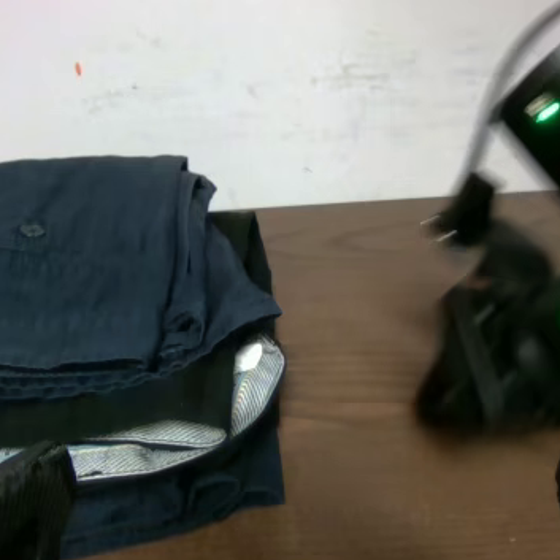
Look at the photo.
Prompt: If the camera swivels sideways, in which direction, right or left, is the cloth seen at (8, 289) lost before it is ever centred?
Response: right

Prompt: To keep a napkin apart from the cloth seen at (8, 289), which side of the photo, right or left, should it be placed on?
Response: right

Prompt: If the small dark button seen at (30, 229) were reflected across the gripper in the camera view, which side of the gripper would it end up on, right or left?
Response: right

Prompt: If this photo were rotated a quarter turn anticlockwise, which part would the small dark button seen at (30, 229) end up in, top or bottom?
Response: bottom

